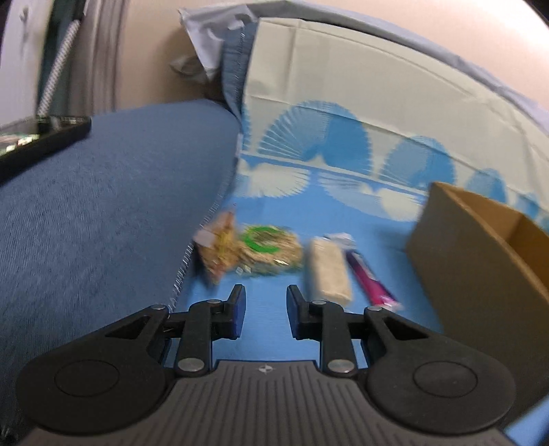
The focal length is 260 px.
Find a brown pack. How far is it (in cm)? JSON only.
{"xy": [220, 254], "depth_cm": 25.1}
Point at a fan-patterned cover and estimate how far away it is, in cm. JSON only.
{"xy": [343, 113], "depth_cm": 53.4}
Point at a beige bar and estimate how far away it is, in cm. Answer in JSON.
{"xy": [328, 271], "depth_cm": 27.1}
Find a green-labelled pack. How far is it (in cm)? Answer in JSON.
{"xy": [271, 250], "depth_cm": 29.6}
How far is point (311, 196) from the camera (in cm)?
51.5
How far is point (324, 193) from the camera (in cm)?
53.6
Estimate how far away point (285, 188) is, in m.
0.534
